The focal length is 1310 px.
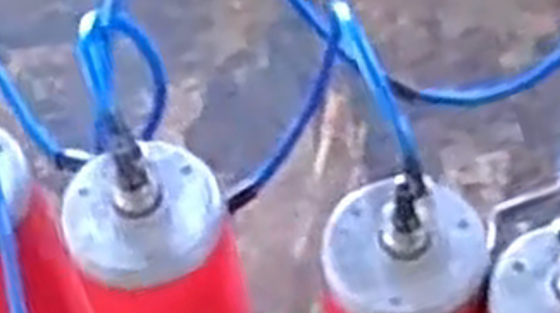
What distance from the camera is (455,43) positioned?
2.772 ft

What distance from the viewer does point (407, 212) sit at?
1.830ft

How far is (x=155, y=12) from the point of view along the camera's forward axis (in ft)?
2.918

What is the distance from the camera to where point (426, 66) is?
831 mm

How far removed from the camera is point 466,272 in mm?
574

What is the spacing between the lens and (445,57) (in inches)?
32.85

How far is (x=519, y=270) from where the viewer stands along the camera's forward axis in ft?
1.847

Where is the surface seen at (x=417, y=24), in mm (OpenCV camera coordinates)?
(91, -86, 863)

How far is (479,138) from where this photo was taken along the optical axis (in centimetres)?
81.8

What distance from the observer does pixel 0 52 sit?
0.880m

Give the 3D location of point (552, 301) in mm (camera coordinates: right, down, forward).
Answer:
(117, 62, 554)
